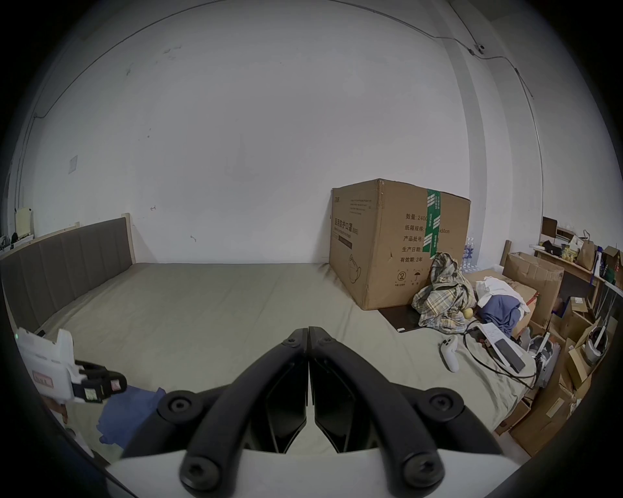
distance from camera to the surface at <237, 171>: 40.5 in.
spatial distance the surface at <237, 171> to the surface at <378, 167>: 37.3 in.
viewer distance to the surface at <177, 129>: 33.9 in.
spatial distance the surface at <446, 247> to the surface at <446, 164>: 43.0 in.
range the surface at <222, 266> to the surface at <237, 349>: 29.6 in.
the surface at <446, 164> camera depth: 48.4 in.
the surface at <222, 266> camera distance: 42.7 in.
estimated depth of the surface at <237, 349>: 17.6 in.
